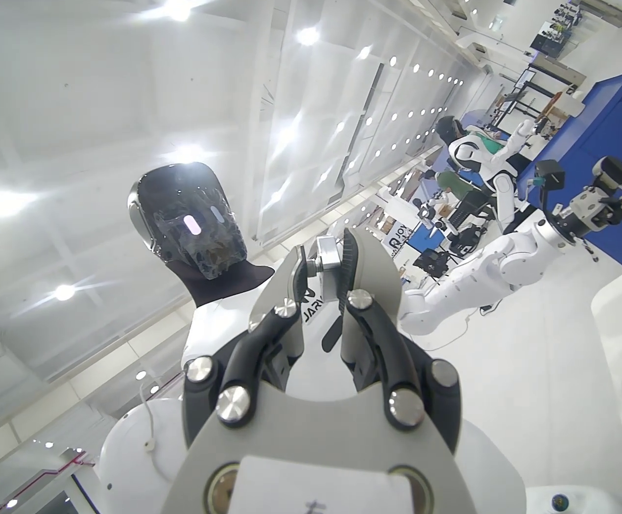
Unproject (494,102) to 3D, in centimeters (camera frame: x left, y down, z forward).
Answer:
(-544.1, -456.1, 633.3)

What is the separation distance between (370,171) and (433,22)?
12.486 ft

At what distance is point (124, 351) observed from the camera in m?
4.328

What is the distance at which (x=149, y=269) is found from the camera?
163.72 inches

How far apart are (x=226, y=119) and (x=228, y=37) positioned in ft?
3.412

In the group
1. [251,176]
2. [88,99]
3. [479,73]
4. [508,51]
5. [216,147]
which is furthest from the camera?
[479,73]

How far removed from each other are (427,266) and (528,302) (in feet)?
9.493

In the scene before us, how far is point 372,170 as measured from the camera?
739.0 centimetres

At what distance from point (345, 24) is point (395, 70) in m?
2.134

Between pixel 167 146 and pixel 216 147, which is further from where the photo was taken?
pixel 216 147

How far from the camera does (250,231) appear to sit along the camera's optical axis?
541.5 centimetres

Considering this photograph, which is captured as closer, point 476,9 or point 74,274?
point 74,274

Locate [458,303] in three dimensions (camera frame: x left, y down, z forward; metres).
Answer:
(-0.378, 0.118, 0.584)

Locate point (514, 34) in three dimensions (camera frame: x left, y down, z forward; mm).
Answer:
(-4728, -5151, 4618)

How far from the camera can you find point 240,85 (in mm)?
3338

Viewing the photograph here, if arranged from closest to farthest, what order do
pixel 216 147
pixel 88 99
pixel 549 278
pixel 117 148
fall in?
pixel 549 278, pixel 88 99, pixel 117 148, pixel 216 147

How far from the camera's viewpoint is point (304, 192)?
5.920m

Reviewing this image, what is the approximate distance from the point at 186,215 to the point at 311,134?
5111mm

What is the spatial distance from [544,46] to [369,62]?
147.90 inches

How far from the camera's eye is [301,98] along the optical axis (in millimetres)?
4130

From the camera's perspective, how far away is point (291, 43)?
11.172ft

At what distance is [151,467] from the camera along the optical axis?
244 millimetres
